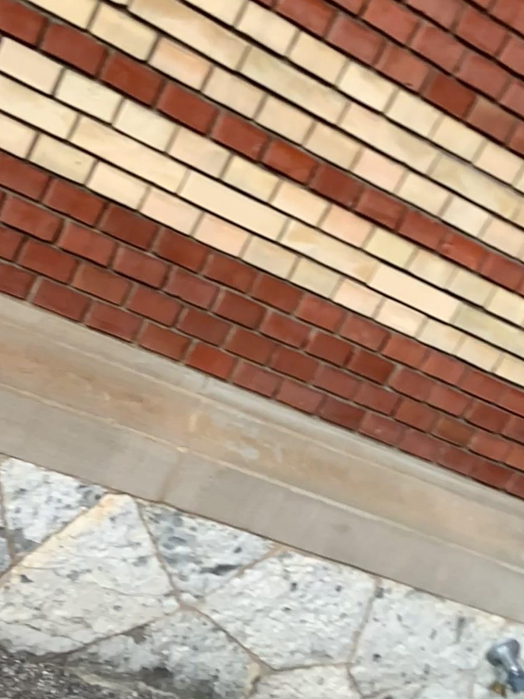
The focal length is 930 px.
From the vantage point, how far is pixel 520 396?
2426 millimetres

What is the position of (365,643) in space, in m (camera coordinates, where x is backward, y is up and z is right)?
(-2.54, -0.80, 0.28)

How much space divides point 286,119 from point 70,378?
2.42ft

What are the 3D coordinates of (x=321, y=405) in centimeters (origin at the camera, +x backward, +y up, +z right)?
(-231, -14, 15)

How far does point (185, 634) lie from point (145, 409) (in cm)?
65

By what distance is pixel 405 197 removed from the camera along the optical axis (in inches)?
83.2

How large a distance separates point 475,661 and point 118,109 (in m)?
1.81

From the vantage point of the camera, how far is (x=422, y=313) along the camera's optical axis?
2.26 meters

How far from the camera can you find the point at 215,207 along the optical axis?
2023mm

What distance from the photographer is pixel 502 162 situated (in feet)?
6.98

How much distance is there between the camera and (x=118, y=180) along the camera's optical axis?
1.95 m

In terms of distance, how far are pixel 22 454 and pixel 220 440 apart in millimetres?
455

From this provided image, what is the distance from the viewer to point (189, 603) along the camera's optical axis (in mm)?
2352

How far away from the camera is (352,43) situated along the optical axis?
6.34 ft

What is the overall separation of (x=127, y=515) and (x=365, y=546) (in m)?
0.63

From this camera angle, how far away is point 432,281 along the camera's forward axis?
2.22 meters

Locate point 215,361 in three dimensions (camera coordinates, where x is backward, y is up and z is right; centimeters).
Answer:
(-219, -3, -11)
